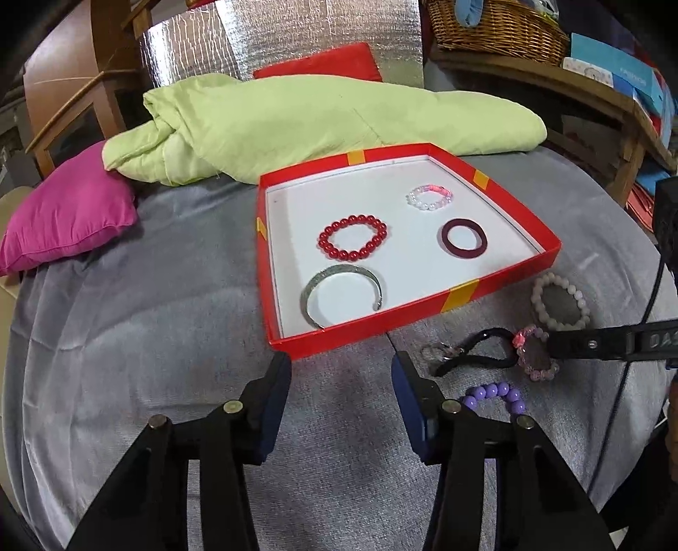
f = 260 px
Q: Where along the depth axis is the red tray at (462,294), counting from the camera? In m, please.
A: approximately 0.171 m
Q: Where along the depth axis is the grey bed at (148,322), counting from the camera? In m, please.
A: approximately 0.214 m
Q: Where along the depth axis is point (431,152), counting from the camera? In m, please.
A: approximately 0.343 m
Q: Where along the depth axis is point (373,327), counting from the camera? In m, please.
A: approximately 0.171 m
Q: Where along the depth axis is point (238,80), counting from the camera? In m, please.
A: approximately 0.385 m
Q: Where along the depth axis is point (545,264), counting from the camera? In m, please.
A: approximately 0.183 m
